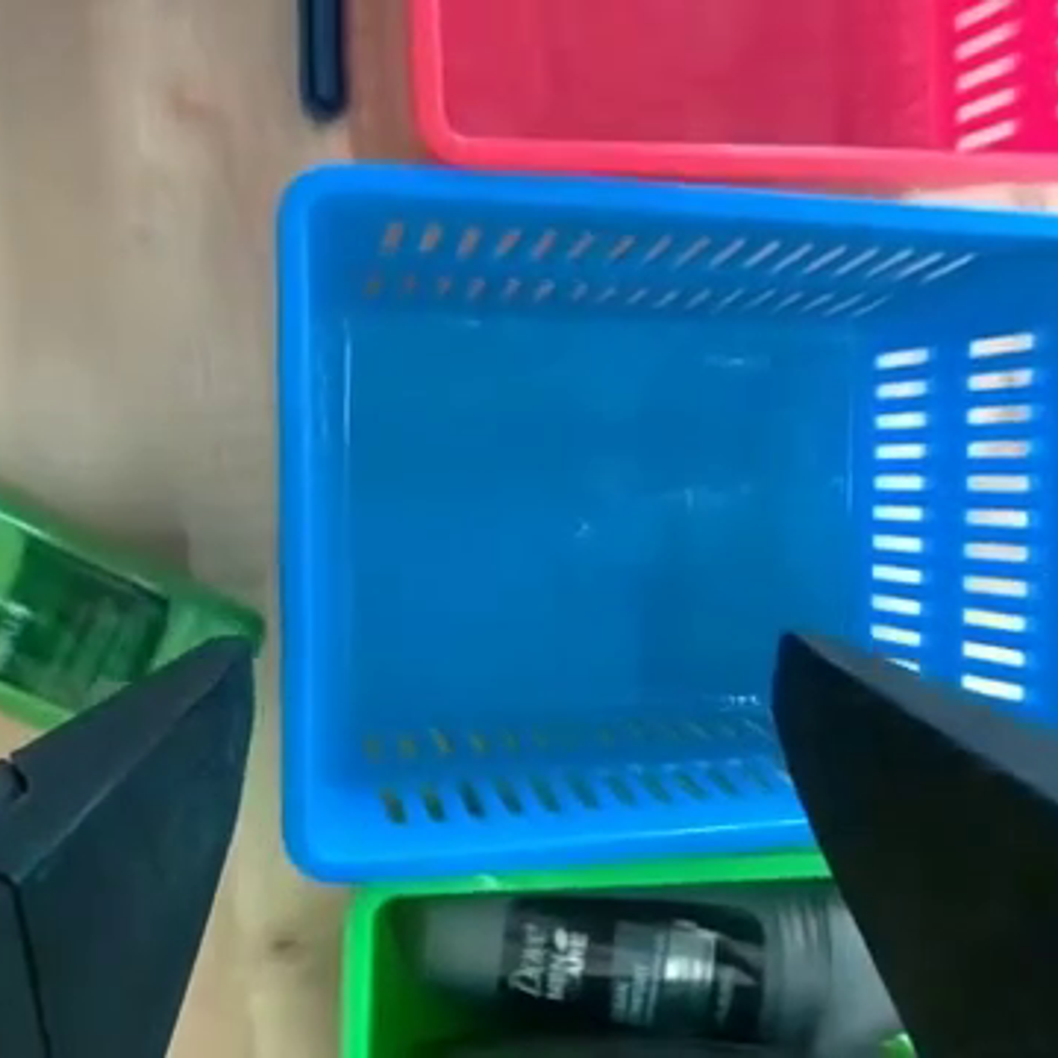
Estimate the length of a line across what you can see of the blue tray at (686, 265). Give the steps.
Actual size: about 11.3 cm
Edge pixels: (692, 186), (692, 850)
Size in the image = 850 - 186 = 664 px
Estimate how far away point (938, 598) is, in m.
0.209
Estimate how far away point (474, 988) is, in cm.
19.1
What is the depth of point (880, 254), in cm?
18.2
